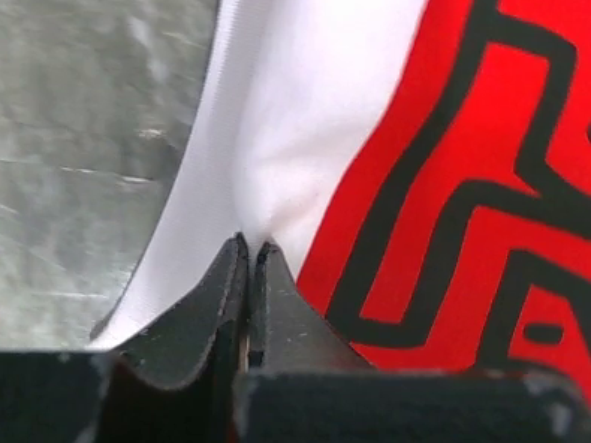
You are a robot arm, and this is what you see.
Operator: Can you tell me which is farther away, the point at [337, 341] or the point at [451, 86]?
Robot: The point at [451, 86]
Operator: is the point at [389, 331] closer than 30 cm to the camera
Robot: Yes
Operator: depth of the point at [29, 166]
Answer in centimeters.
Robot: 16.0 cm
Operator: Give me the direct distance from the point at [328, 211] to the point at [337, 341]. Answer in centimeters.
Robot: 8.1 cm
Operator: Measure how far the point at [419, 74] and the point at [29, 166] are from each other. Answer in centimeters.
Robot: 11.2 cm
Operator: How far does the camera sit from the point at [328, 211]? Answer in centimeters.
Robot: 16.5 cm
